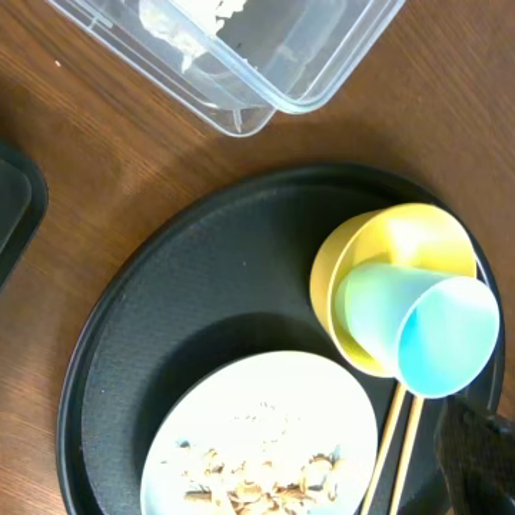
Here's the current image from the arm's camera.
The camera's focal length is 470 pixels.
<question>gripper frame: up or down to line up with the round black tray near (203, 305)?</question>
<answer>Down.</answer>
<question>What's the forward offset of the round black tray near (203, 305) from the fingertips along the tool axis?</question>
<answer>20.3 cm.</answer>
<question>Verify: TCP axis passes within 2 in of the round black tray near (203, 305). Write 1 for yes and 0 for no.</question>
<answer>0</answer>
